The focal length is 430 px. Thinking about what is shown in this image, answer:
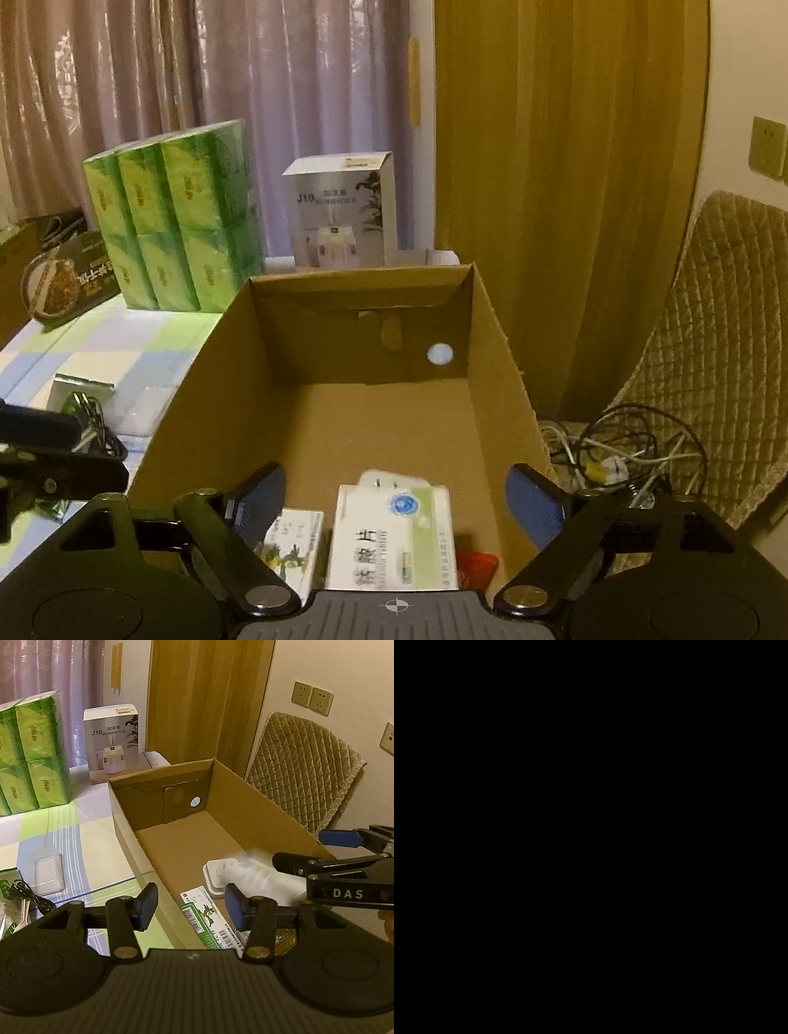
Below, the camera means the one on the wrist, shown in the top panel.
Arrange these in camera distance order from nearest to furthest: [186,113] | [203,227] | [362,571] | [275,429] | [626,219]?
1. [362,571]
2. [275,429]
3. [203,227]
4. [626,219]
5. [186,113]

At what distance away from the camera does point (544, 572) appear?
0.06m

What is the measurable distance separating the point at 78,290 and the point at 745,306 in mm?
1046

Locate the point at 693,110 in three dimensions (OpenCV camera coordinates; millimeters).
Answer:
(523, -389, 586)

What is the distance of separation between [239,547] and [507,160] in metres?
0.69

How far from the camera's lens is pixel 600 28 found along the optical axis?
535 millimetres

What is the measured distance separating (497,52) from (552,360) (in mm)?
593

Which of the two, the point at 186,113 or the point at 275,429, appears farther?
the point at 186,113

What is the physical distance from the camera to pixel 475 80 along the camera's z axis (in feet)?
1.96

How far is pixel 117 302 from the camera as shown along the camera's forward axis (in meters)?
0.65

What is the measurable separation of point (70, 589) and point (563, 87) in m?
0.76

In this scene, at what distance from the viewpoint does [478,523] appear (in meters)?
0.30

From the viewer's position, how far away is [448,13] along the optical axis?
1.789 feet

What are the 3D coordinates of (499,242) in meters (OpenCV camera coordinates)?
(0.179, -0.134, 0.733)

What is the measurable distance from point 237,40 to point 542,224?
122.5 centimetres

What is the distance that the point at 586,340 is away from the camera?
2.737 feet

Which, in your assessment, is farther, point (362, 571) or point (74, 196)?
point (74, 196)

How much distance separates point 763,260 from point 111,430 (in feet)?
2.77

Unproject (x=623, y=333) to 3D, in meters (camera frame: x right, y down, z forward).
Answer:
(0.473, 0.018, 0.823)

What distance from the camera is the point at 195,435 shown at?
0.27 m

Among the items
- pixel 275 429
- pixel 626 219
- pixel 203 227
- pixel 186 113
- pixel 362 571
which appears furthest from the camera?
pixel 186 113

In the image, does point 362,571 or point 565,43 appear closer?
point 362,571

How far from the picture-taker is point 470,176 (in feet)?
2.22
